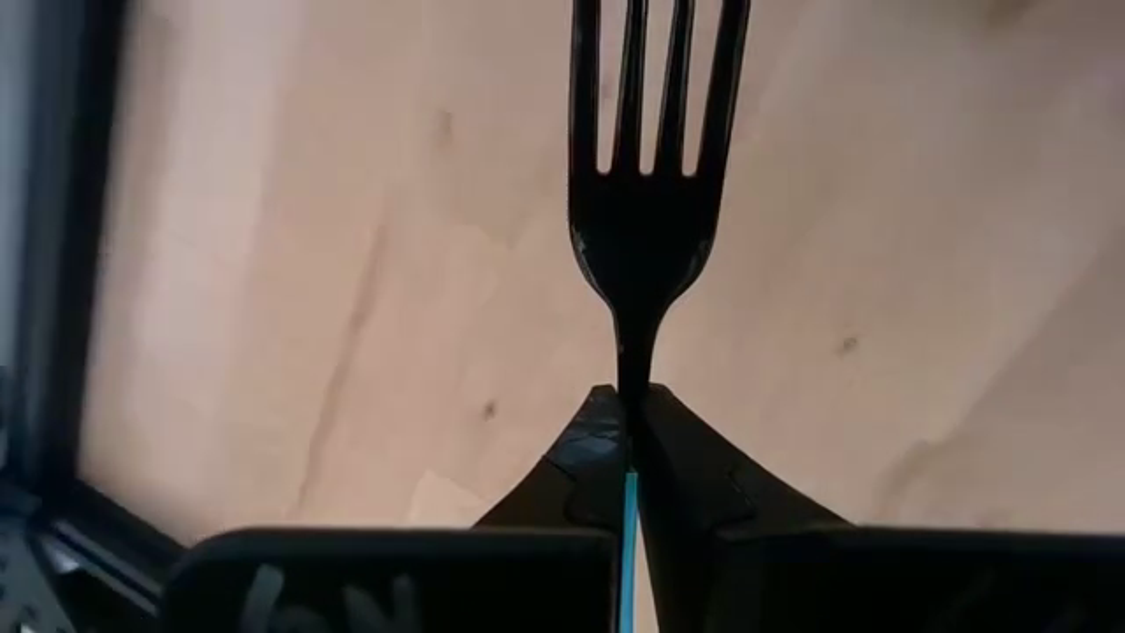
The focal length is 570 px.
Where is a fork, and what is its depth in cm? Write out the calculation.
Location: (642, 213)
Edge pixels: (568, 214), (715, 218)
Size in the image = sqrt((715 - 568)**2 + (218 - 214)**2) = 147 px
Real size ~ 2.6 cm
Depth = focal length * real size / size in the image = 570 * 2.6 / 147 = 10.1 cm
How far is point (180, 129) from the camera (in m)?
0.21
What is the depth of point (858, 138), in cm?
15.1
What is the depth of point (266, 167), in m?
0.20
